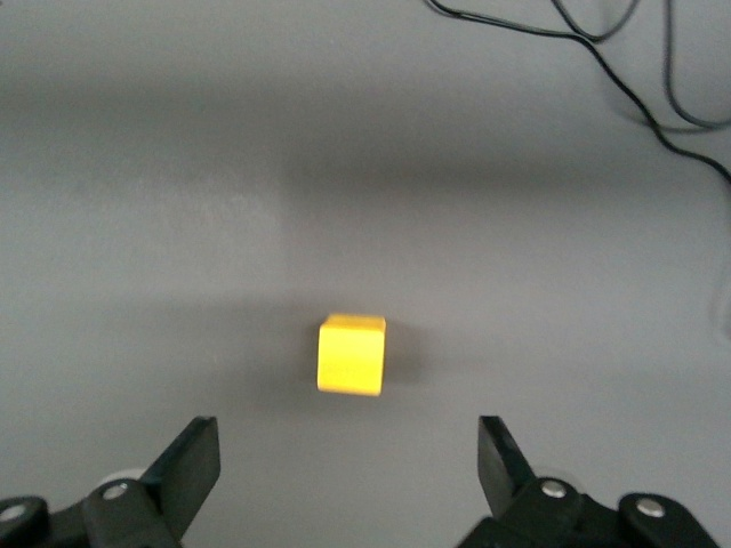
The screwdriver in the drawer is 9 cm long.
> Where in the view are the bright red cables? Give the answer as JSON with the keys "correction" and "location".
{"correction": "the cables are black, not bright red", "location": "top right"}
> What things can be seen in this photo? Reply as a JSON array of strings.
["yellow block", "black cables", "black gripper fingers", "grey surface"]
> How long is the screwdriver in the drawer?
The screwdriver in the drawer is 9 cm long.
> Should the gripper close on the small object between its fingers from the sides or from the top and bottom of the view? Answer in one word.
Sides
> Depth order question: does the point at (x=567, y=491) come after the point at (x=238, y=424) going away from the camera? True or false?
false
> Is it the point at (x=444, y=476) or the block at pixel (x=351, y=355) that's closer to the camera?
the block at pixel (x=351, y=355)
